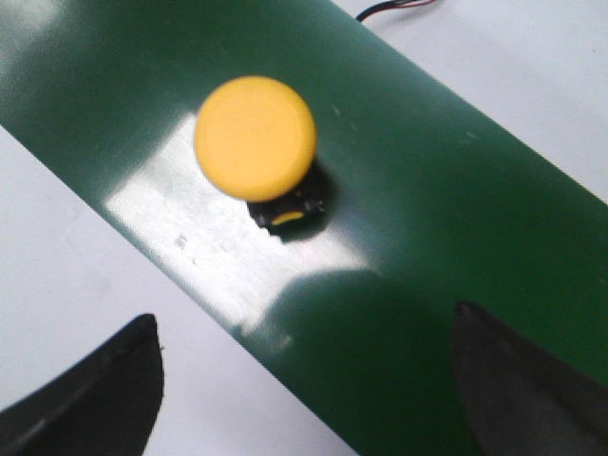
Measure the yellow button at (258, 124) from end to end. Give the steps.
Real span: about 4.0 cm
Edges: (238, 198), (272, 79)
Span in the image = sqrt((272 - 238)^2 + (198 - 79)^2) = 124 px
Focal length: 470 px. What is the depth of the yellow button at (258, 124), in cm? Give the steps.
Depth = focal length * real span / span in the image = 470 * 4.0 / 124 = 15.2 cm
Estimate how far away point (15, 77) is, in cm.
22.9
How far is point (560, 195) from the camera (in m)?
0.20
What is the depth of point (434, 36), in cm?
29.4
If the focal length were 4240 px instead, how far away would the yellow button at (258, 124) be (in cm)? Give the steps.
Depth = focal length * real span / span in the image = 4240 * 4.0 / 124 = 136.8 cm
